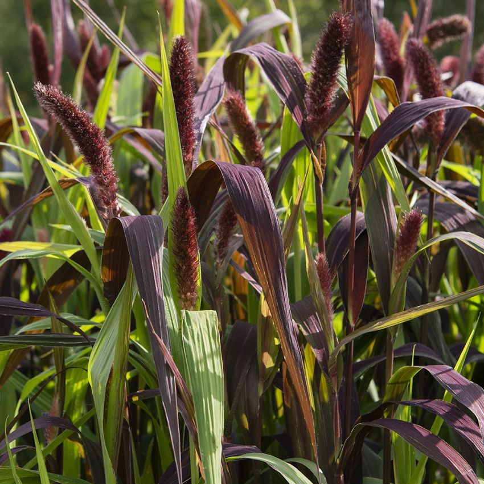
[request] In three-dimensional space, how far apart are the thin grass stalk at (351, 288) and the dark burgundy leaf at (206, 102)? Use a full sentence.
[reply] The 3D distance between the thin grass stalk at (351, 288) and the dark burgundy leaf at (206, 102) comes to 27.9 centimeters.
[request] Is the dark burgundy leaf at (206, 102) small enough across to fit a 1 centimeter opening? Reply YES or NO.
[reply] NO
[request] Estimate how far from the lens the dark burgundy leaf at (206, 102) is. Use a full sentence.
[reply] The range from the camera to the dark burgundy leaf at (206, 102) is 102.5 centimeters.
